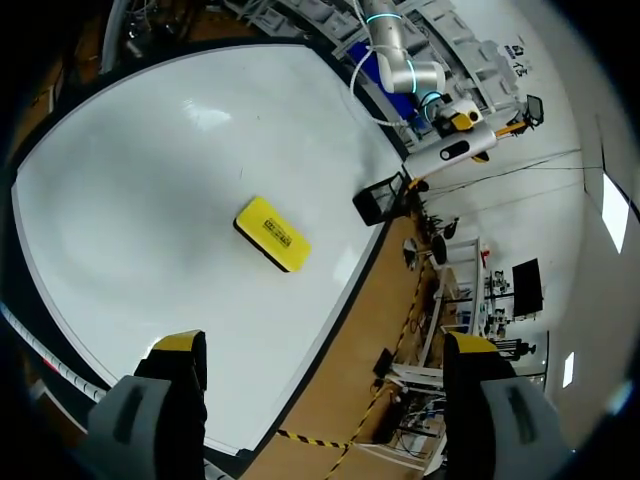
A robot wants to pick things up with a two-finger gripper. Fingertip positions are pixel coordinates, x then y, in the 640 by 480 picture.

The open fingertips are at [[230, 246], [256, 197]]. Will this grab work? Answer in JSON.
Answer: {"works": false, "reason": "off_balance"}

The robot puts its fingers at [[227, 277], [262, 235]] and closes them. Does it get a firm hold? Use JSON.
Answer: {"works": false, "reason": "finger_hits_object"}

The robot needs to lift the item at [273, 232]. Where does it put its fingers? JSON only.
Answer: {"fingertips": [[262, 271], [293, 224]]}

